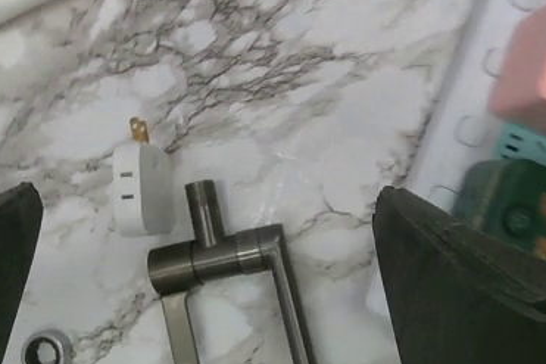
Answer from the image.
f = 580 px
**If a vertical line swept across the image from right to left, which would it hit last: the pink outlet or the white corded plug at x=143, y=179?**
the white corded plug

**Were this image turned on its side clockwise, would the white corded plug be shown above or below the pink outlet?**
above

